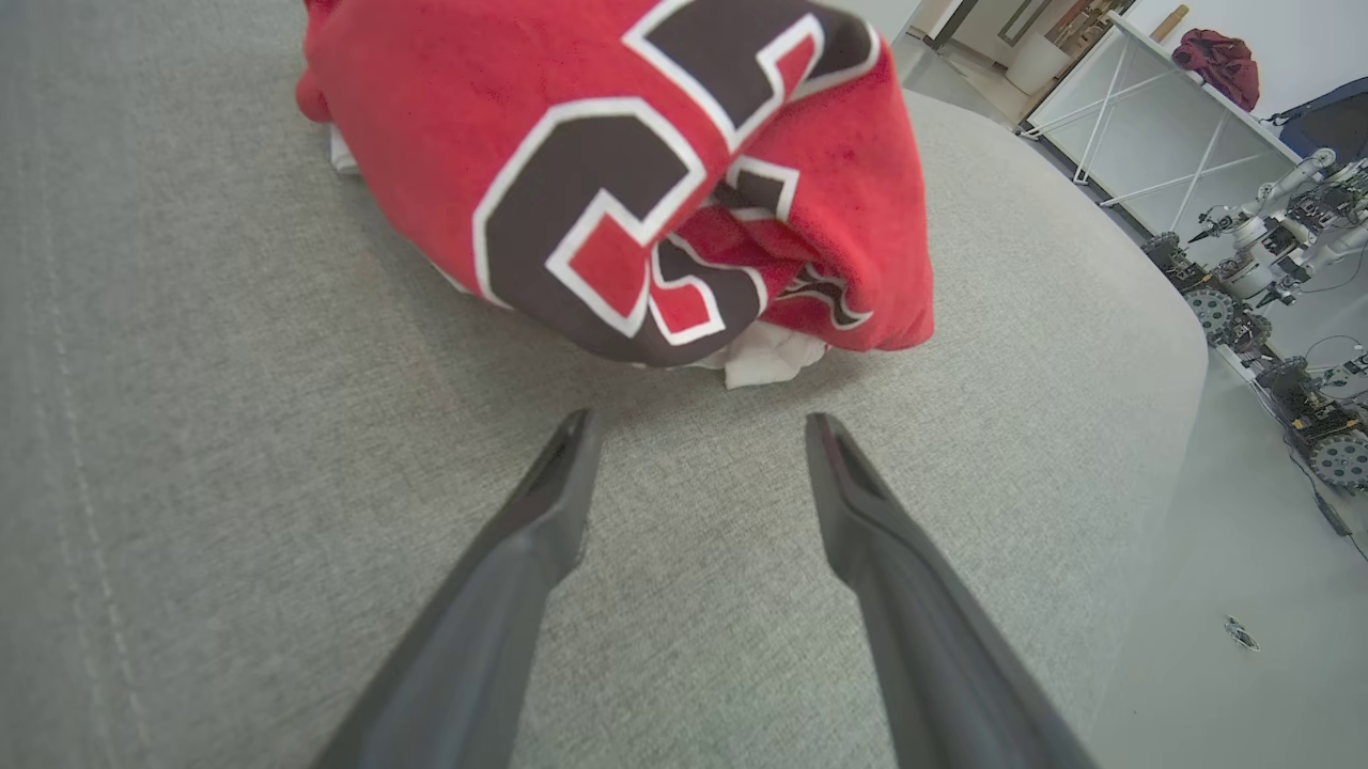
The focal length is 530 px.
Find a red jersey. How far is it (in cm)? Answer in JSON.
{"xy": [641, 182], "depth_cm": 9.9}
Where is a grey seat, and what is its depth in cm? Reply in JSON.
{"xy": [215, 427], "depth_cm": 12.5}
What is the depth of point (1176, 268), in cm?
245.1
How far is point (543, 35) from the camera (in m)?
0.095
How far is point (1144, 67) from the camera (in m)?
2.789
